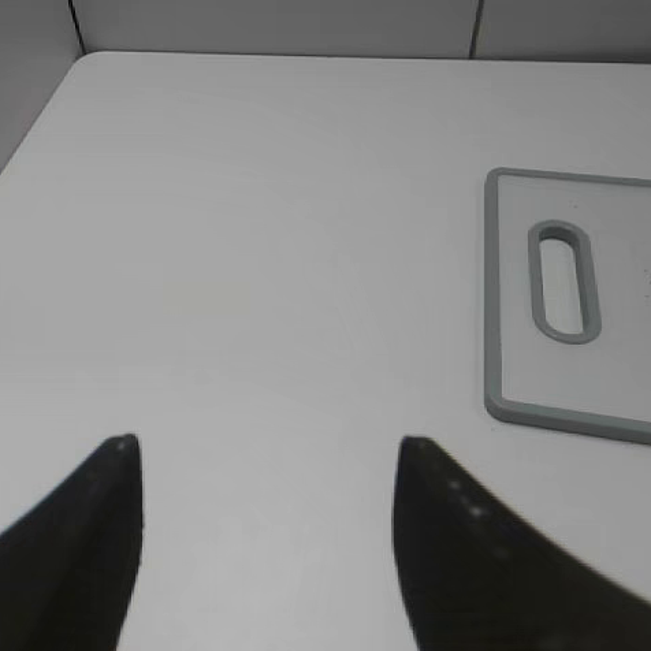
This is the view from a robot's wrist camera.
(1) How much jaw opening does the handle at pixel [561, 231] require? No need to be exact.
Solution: around 4 centimeters
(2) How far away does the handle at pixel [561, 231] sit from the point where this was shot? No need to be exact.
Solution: around 49 centimeters
